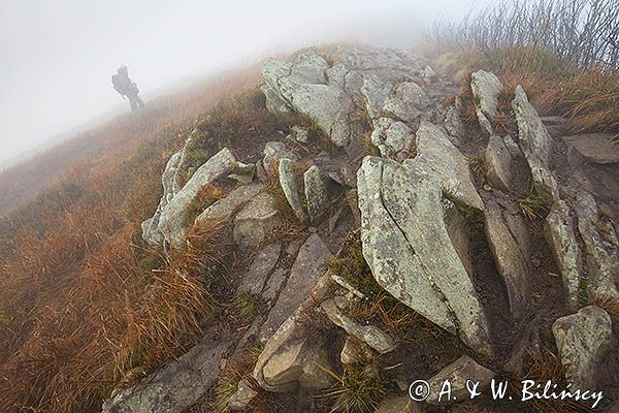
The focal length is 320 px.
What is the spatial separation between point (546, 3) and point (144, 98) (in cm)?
3616

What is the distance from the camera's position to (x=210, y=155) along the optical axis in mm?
8266

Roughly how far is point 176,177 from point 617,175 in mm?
8897

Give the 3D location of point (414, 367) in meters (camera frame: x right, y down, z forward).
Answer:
(1.20, 1.84, 3.73)

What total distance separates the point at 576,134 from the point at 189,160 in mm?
8670

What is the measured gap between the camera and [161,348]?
473cm

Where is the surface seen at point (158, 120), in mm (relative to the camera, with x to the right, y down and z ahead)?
(-9175, -5229, 19688)

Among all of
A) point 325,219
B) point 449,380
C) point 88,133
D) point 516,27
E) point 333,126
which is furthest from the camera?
point 88,133

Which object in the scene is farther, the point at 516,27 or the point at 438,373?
the point at 516,27

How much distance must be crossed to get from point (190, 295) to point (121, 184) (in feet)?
28.8

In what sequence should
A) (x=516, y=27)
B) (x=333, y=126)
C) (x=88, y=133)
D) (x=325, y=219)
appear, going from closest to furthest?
(x=325, y=219) < (x=333, y=126) < (x=516, y=27) < (x=88, y=133)

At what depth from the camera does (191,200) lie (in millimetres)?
6871

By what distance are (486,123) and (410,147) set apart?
1.83 meters

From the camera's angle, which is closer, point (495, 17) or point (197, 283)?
point (197, 283)

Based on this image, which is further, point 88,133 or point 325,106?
point 88,133

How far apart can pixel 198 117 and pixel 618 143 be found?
39.8 ft

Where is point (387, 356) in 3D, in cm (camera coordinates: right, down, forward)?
(91, 176, 380)

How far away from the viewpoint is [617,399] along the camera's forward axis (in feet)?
10.6

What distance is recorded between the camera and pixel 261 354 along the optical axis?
4.22m

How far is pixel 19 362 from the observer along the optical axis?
17.7 feet

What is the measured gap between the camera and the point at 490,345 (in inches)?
146

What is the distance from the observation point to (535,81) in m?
8.36

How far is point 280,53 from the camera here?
22.4 metres
